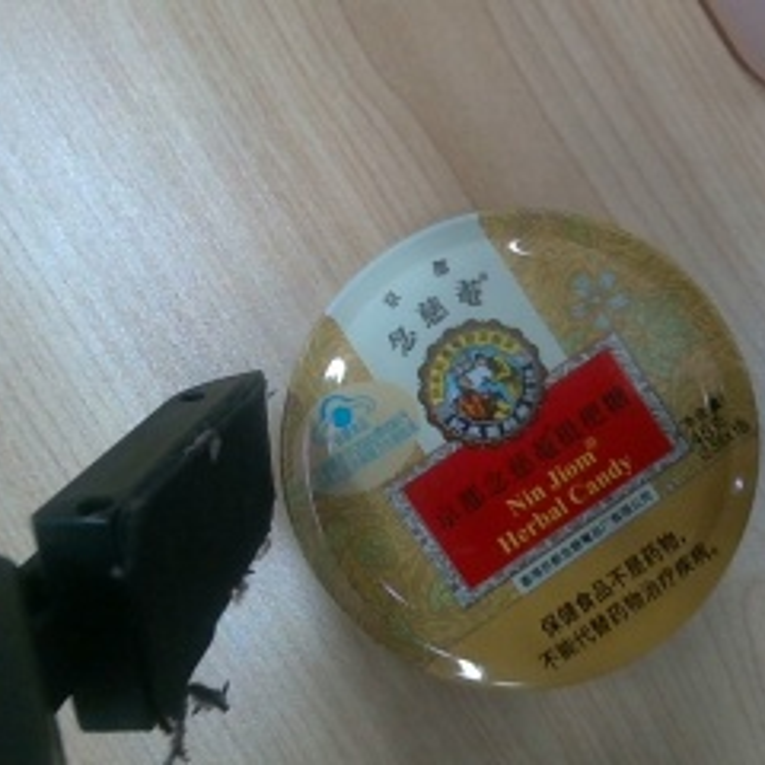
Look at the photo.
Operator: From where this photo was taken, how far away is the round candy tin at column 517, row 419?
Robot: The round candy tin at column 517, row 419 has a depth from the camera of 0.10 m.
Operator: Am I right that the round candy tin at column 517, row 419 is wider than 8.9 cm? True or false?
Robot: False
